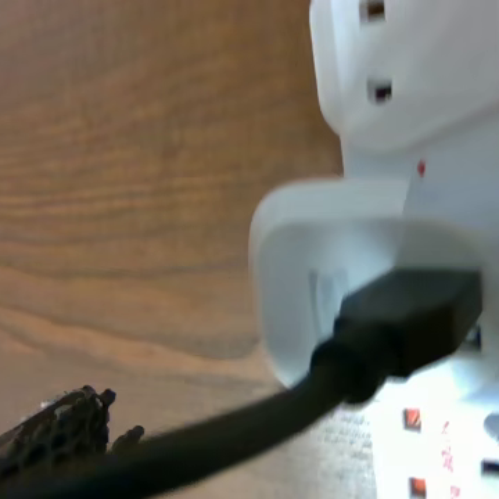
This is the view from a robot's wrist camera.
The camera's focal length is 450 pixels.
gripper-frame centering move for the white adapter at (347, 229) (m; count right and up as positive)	(0.01, 0.04)
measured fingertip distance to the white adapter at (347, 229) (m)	0.04
